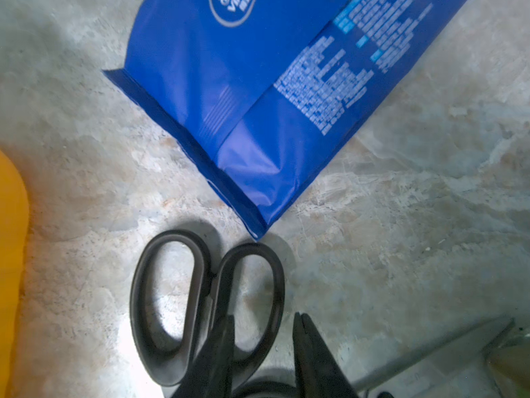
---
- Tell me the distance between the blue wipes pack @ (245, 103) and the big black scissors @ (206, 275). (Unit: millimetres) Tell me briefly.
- It comes to 75 mm.
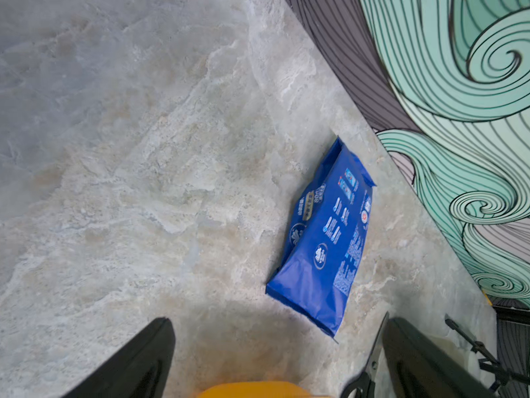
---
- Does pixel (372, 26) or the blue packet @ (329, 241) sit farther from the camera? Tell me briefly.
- Pixel (372, 26) sits farther back.
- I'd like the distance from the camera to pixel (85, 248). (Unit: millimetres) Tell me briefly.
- Approximately 171 mm.
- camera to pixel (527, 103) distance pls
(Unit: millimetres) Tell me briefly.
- It's roughly 314 mm from the lens.
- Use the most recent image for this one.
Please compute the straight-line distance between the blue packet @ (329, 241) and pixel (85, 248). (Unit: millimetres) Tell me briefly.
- The distance is about 226 mm.
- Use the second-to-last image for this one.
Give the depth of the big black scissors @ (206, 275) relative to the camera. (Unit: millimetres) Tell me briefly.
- It's about 108 mm away.
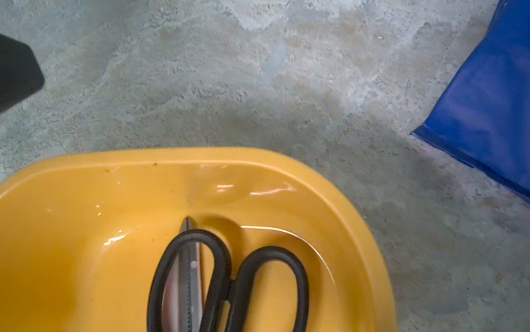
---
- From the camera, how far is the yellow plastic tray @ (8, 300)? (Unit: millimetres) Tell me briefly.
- Roughly 147 mm.
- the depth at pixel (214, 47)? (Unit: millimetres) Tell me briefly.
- It's 200 mm away.
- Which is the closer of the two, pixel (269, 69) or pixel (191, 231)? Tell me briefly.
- Pixel (191, 231) is the nearer one.
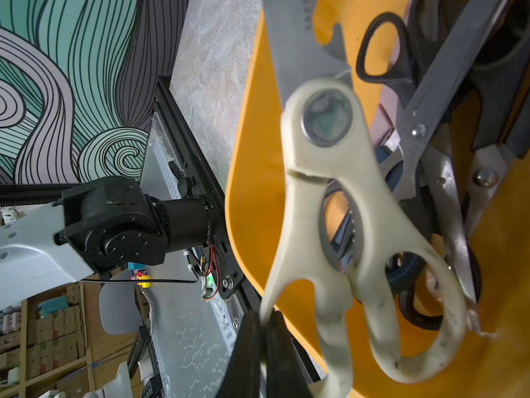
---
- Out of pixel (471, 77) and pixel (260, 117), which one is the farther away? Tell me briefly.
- Pixel (260, 117) is the farther one.
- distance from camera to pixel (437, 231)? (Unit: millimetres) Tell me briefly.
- It's 112 mm away.
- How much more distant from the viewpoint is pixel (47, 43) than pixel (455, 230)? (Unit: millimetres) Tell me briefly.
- 230 mm behind.
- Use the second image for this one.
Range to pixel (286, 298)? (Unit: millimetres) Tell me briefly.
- That's 240 mm.
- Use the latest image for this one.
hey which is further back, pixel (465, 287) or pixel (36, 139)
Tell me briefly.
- Pixel (36, 139), it's more distant.
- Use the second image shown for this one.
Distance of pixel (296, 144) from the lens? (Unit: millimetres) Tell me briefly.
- I'd say 303 mm.
